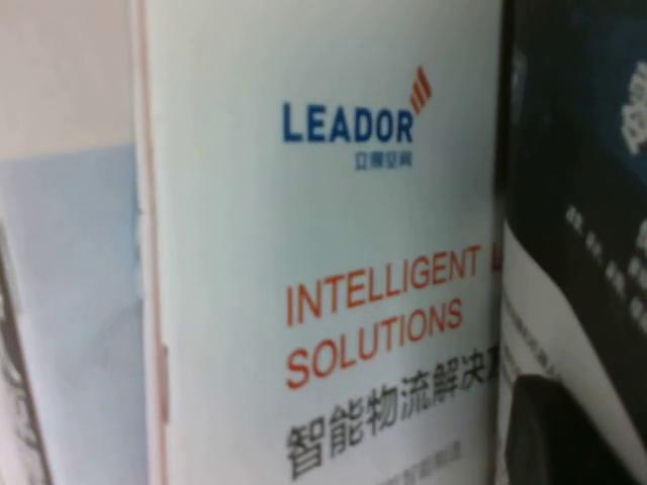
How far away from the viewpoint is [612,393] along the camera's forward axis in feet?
0.330

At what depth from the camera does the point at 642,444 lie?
89mm

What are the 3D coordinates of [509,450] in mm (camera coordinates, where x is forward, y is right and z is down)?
(118, 37, 39)

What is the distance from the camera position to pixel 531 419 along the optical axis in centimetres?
9.9

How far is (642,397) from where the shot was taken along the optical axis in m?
0.090

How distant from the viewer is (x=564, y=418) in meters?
0.094

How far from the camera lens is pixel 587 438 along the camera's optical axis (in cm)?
8.9

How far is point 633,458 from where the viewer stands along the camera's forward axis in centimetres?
8.9

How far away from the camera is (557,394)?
10.2 cm

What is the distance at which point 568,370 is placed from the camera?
10.7cm
